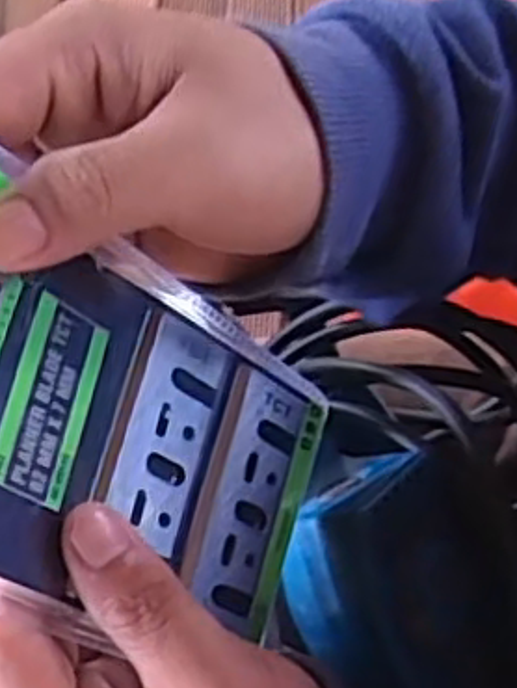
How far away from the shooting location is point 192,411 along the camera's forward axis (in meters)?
0.296

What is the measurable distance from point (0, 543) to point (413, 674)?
14.1cm

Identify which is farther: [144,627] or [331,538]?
[331,538]

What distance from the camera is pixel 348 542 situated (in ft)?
1.049

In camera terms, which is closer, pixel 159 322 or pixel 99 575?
pixel 99 575

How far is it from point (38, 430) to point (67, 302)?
0.035 meters

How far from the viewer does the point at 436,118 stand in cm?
29.7

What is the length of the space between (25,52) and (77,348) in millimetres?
72

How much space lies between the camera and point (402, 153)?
11.68 inches

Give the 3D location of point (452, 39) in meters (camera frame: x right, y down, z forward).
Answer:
(0.054, -0.083, 0.308)

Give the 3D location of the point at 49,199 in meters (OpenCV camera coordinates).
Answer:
(-0.047, -0.032, 0.245)

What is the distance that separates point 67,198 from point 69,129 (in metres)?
0.034

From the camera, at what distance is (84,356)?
276 mm

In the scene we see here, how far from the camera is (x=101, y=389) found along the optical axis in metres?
0.278

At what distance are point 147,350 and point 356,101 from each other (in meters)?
0.085

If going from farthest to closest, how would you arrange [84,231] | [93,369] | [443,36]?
[443,36] > [93,369] > [84,231]

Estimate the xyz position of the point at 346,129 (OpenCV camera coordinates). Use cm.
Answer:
(2.3, -5.4, 28.1)

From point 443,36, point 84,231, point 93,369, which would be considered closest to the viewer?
point 84,231

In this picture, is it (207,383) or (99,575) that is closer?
(99,575)

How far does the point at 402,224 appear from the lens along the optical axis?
311 mm

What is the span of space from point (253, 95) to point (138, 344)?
7.1 cm

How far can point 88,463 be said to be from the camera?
0.271 m

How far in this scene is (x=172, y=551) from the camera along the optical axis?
28.4 cm
